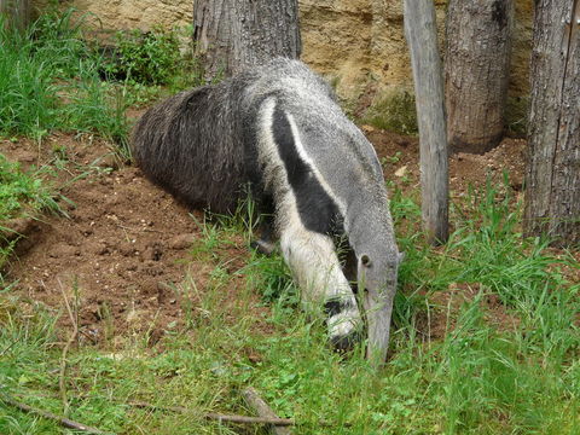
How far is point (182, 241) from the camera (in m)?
12.445
